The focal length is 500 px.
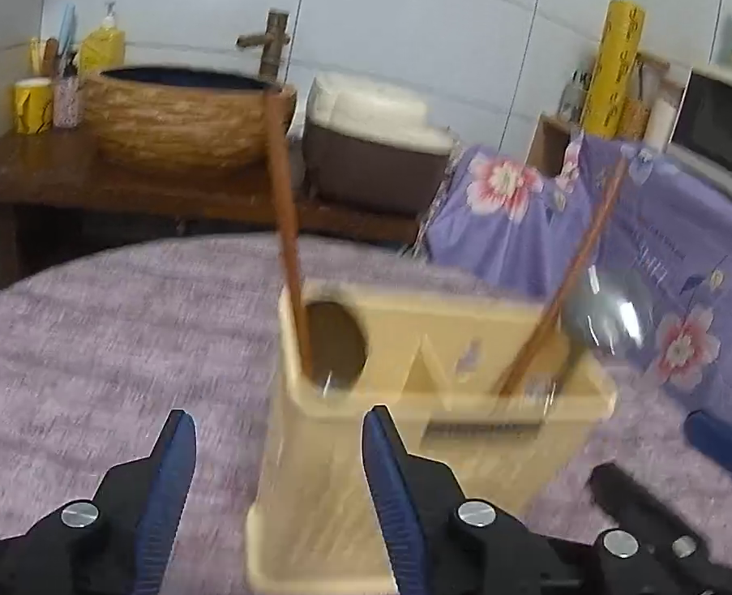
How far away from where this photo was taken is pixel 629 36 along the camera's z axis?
0.95 m

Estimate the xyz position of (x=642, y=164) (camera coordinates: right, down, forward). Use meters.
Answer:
(0.594, -0.270, 0.909)

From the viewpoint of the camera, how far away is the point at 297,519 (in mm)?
193

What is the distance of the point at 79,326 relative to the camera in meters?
0.36

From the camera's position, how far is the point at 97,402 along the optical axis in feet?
1.00

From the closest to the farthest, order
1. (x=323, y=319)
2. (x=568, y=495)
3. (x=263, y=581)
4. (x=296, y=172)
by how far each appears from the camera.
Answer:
(x=323, y=319)
(x=263, y=581)
(x=568, y=495)
(x=296, y=172)

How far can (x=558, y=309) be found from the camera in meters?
0.23

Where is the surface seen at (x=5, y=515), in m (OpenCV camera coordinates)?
(-0.198, 0.128, 0.207)

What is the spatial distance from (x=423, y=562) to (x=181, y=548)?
0.22 metres

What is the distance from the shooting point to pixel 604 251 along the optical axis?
98.5 cm

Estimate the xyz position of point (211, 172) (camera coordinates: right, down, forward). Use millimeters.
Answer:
(-240, -199, 739)

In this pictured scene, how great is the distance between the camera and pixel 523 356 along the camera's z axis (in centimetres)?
24.2

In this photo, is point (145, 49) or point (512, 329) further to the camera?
point (145, 49)

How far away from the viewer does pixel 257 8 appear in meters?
0.95

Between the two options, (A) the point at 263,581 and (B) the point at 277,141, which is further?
(A) the point at 263,581

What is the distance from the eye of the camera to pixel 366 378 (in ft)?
0.77

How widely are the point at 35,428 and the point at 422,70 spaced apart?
112.5cm

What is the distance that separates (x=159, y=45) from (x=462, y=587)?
1154 mm

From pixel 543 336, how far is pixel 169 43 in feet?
3.43

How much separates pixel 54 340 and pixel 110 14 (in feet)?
2.77

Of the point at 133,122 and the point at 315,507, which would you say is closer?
the point at 315,507

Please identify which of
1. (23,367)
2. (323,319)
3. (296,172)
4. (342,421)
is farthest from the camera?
(296,172)

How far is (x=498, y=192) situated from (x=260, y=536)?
28.10 inches
